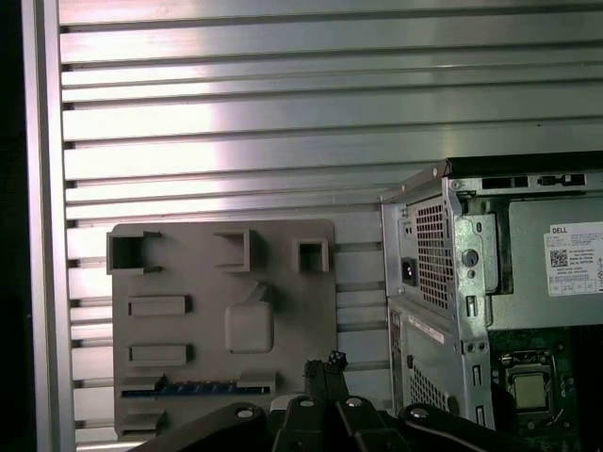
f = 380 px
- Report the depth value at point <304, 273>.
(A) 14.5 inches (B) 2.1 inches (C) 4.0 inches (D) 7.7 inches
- (A) 14.5 inches
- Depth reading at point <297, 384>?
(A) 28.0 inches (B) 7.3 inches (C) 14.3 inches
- (C) 14.3 inches
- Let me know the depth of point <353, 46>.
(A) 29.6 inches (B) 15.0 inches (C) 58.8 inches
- (B) 15.0 inches
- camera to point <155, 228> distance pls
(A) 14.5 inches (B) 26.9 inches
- (A) 14.5 inches
